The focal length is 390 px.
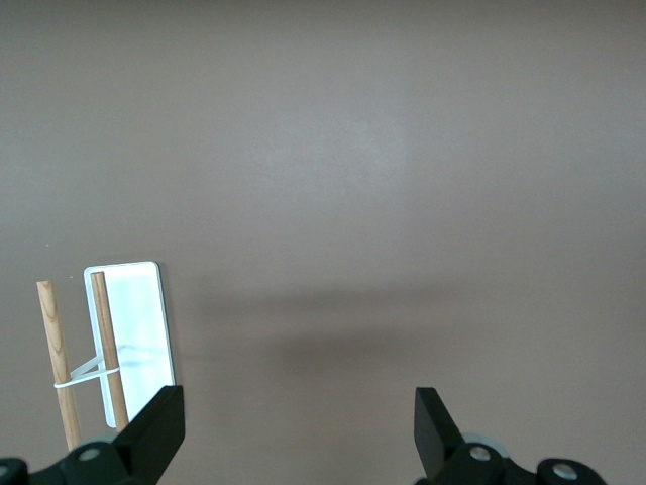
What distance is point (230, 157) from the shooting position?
0.534m

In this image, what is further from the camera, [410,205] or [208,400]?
[208,400]

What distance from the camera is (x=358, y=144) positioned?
0.527m

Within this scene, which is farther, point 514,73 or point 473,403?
point 473,403

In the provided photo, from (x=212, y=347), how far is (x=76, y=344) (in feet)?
0.666

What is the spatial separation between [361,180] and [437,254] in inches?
5.73

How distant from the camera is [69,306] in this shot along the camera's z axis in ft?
1.849

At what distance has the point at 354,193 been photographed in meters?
0.534

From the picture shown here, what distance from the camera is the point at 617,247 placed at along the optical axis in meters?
0.532

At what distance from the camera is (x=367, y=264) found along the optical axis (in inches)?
21.43

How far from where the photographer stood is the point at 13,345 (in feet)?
1.878

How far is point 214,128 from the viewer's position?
0.530 meters

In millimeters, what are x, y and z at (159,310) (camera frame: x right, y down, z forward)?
(-237, 91, 556)

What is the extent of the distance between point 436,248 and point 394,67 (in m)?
0.248

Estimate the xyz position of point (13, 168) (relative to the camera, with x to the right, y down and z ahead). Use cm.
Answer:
(-43.8, -11.0, 54.4)

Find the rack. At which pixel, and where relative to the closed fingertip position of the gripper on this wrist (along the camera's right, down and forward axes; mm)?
(136, 333), offset (-263, 64, 398)

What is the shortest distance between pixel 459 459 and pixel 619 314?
0.579 metres
